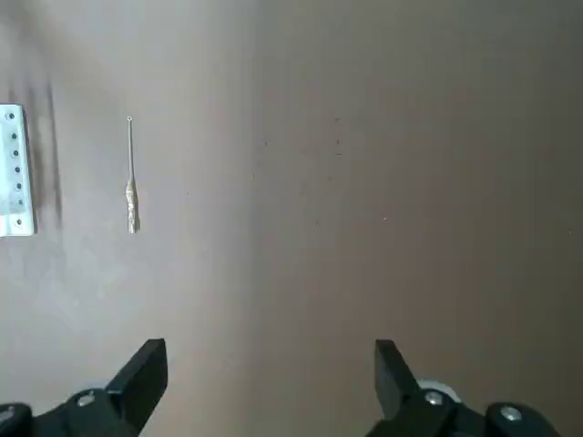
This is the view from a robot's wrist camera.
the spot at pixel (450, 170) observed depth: 58.0cm
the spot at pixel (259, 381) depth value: 63.7cm
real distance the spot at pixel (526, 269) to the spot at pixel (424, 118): 31.2cm
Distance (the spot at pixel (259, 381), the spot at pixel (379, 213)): 37.0cm
